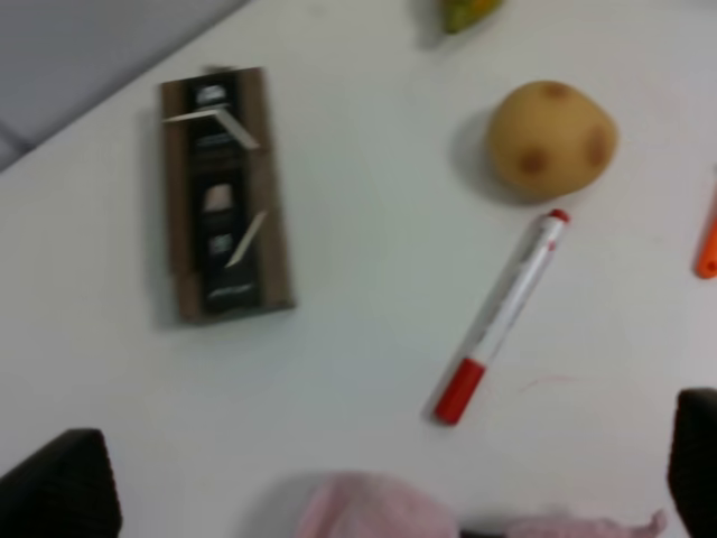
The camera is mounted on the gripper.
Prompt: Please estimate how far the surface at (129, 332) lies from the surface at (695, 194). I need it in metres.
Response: 0.346 metres

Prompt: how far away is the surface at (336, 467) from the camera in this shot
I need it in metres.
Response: 0.375 metres

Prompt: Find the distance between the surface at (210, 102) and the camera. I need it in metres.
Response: 0.425 metres

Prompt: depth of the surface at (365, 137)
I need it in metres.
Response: 0.435 metres

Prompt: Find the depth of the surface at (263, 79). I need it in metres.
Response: 0.434 metres

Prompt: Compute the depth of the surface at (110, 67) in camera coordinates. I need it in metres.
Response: 0.454 metres

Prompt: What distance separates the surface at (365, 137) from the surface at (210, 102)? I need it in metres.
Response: 0.099 metres

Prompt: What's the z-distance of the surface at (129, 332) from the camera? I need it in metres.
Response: 0.407 metres

